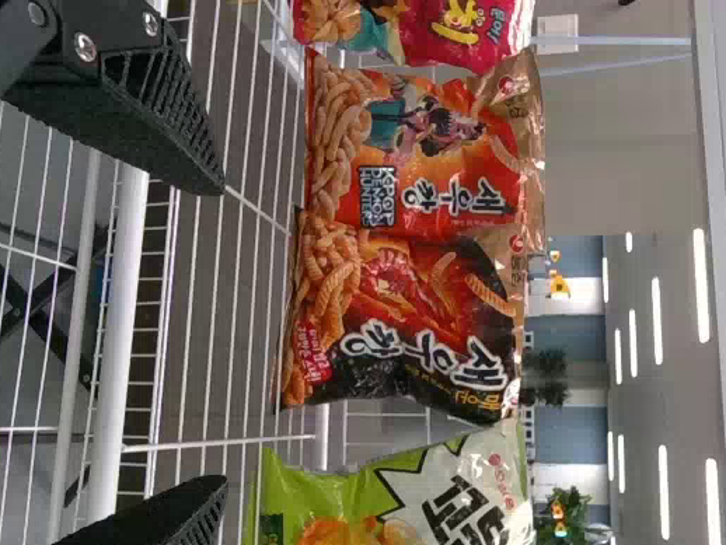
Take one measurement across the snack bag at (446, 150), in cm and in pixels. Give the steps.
Actual size ≈ 19.9 cm
Edge pixels: (307, 149), (543, 151)
Size in pixels = √((543 - 307)² + (151 - 149)²) = 236 px
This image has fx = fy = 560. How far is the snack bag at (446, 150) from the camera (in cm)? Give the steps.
Distance = focal length × actual size / size in pixels = 560 × 19.9 / 236 = 47.2 cm
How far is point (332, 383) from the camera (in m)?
0.432
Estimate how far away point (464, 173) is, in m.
0.463
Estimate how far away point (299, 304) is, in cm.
42.4
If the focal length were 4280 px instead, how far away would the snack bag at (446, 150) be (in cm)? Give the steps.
Distance = focal length × actual size / size in pixels = 4280 × 19.9 / 236 = 360.9 cm
